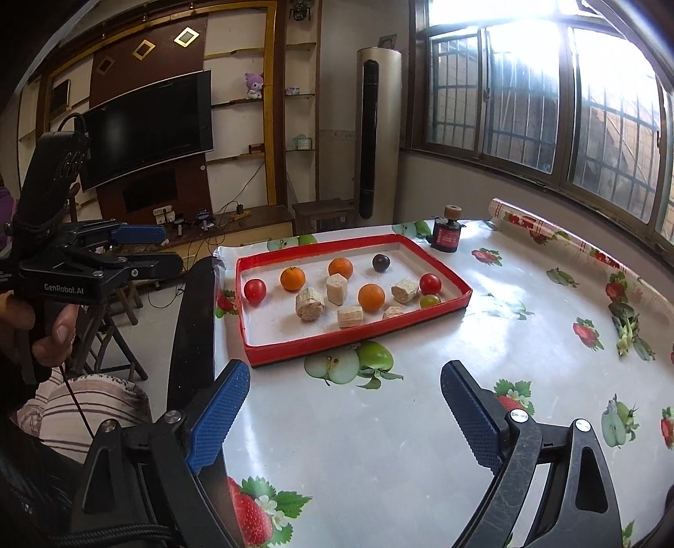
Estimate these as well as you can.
Say the depth of point (464,495).
a: 14.3 centimeters
b: 28.8 centimeters
=> a: 14.3 centimeters
camera to point (299,457) distance pls
a: 6.0 centimeters
b: 30.9 centimeters
c: 17.9 centimeters
d: 10.3 centimeters
=> c: 17.9 centimeters
What's the depth to point (193,334)?
a: 52.8 centimeters
b: 28.3 centimeters
c: 98.6 centimeters
d: 184.0 centimeters
=> b: 28.3 centimeters
